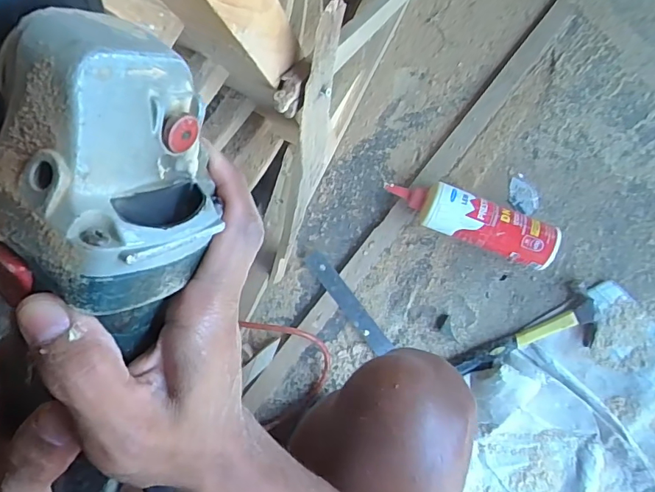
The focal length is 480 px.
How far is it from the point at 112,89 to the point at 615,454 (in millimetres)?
801

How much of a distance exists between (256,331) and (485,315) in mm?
337

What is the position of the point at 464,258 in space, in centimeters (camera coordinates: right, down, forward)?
(20.1, 1.9, 70.8)

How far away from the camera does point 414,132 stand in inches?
27.84

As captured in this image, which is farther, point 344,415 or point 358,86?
point 358,86

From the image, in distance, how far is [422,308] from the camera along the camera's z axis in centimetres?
71.3

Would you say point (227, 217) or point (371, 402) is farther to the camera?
point (371, 402)

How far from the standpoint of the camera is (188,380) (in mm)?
190

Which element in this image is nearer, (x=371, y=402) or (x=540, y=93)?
(x=371, y=402)

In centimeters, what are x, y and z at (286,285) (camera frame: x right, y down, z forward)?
(-6.1, 5.9, 72.1)

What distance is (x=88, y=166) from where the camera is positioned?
15.2cm

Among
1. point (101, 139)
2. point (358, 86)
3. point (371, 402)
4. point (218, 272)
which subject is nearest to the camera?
point (101, 139)

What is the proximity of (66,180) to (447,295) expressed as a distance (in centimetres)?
62.4

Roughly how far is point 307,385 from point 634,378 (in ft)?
1.572

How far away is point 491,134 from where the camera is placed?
0.699 metres

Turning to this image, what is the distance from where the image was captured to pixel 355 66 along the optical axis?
25.95 inches

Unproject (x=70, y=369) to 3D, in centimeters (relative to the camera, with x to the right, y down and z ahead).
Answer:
(-8.7, 4.2, 16.4)

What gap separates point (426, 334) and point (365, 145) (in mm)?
292

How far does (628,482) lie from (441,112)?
1.968ft

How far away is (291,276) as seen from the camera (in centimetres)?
72.1

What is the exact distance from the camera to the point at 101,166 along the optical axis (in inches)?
6.10

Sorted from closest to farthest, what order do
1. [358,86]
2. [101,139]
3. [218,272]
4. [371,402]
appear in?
[101,139], [218,272], [371,402], [358,86]

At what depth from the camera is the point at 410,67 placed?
70.6 cm
